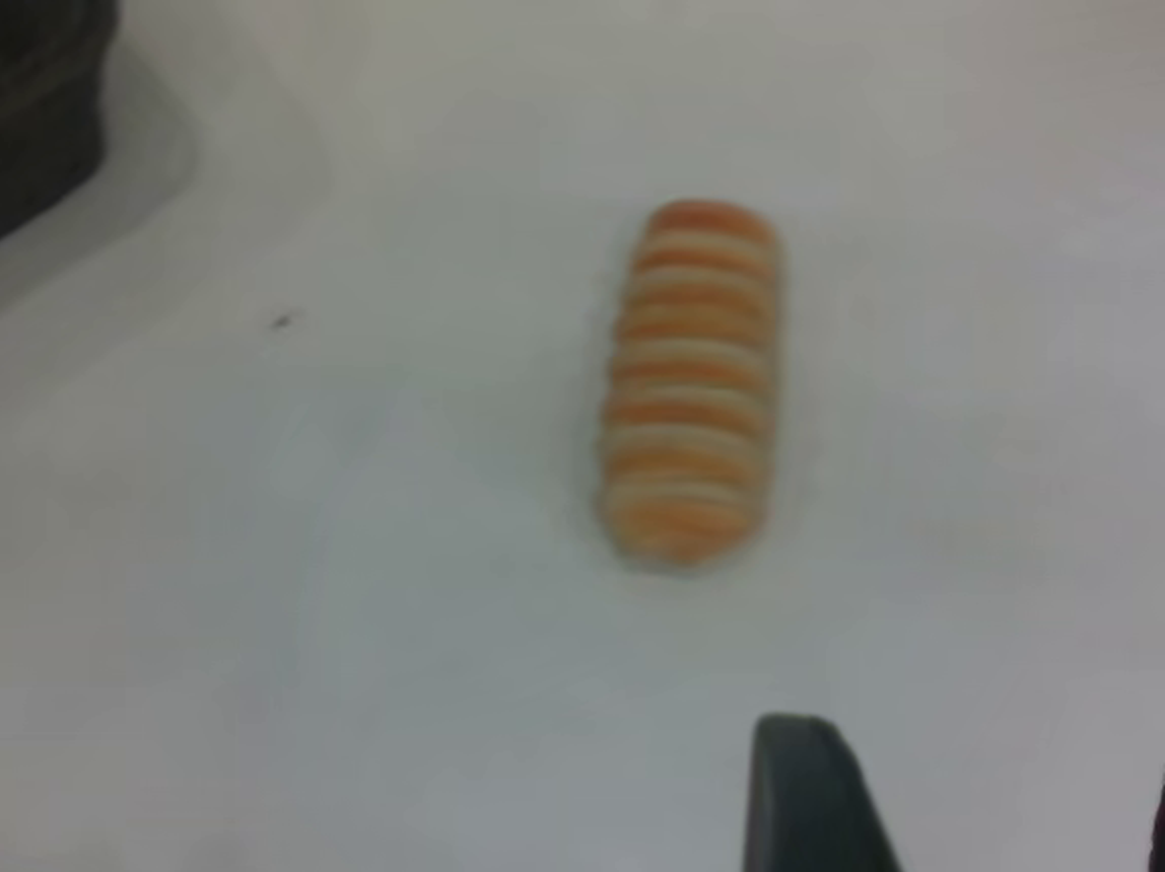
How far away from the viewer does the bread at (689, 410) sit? The camera sees the bread at (689, 410) at a depth of 44.3 centimeters.
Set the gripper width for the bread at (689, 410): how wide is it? Width-wise, the bread at (689, 410) comes in at 5.9 centimeters.
